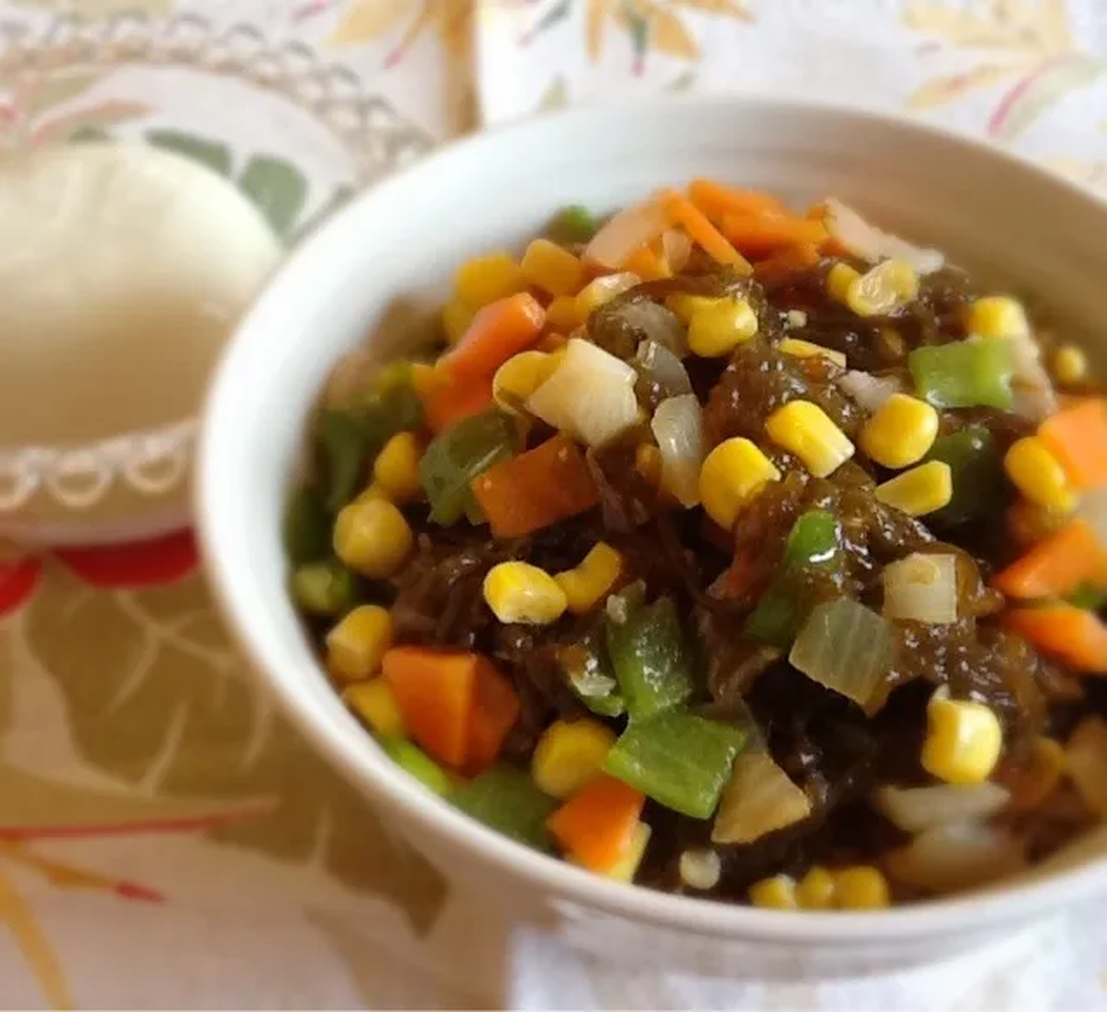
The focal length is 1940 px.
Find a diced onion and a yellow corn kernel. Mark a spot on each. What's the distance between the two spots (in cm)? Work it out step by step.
Diced onion: pixel (957, 857), depth ~ 20.4 cm
Yellow corn kernel: pixel (960, 739), depth ~ 19.6 cm
Gap across the image ~ 1.3 cm
Depth gap = 20.4 - 19.6 = 0.8 cm
Straight-line distance = sqrt(gap across the image**2 + depth gap**2) = sqrt(1.3**2 + 0.8**2) = 1.5 cm
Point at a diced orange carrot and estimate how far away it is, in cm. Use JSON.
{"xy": [537, 488], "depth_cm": 21.3}
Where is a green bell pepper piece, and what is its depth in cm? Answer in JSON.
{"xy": [677, 760], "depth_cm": 19.8}
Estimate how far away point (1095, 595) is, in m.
0.216
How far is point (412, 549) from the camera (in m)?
0.226
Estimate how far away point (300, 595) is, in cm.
22.1
